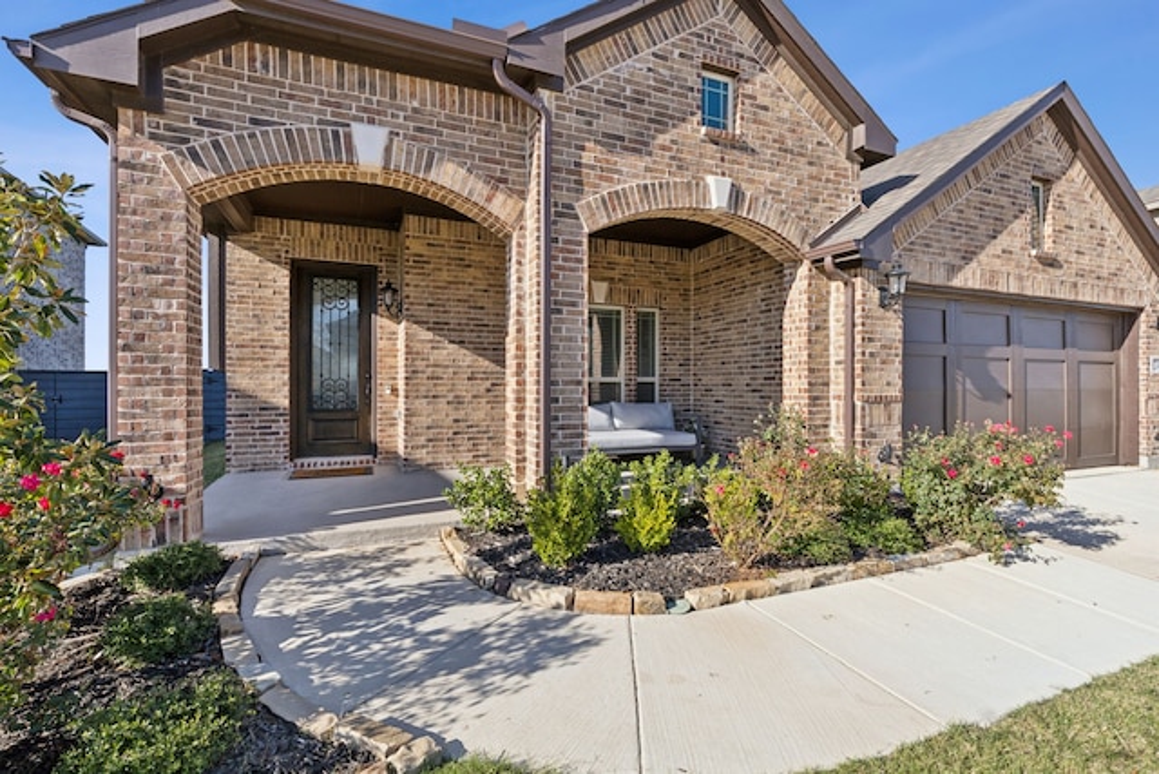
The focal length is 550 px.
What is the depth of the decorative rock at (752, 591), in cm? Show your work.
Endpoints: (728, 593), (774, 585)
Actual size ≈ 33.0 cm
Size in pixels = √((774 − 728)² + (593 − 585)²) = 47 px
Distance from the camera = focal length × actual size / size in pixels = 550 × 33.0 / 47 = 386.2 cm
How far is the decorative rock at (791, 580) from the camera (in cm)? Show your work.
Endpoints: (771, 582), (811, 576)
Actual size ≈ 30.7 cm
Size in pixels = √((811 − 771)² + (582 − 576)²) = 40 px
Distance from the camera = focal length × actual size / size in pixels = 550 × 30.7 / 40 = 422.1 cm
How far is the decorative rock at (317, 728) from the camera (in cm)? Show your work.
Endpoints: (299, 724), (337, 724)
Actual size ≈ 15.9 cm
Size in pixels = 337 − 299 = 38 px
Distance from the camera = focal length × actual size / size in pixels = 550 × 15.9 / 38 = 230.1 cm
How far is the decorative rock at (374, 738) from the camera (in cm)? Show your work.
Endpoints: (339, 719), (404, 745)
Actual size ≈ 28.4 cm
Size in pixels = √((404 − 339)² + (745 − 719)²) = 70 px
Distance from the camera = focal length × actual size / size in pixels = 550 × 28.4 / 70 = 223.1 cm
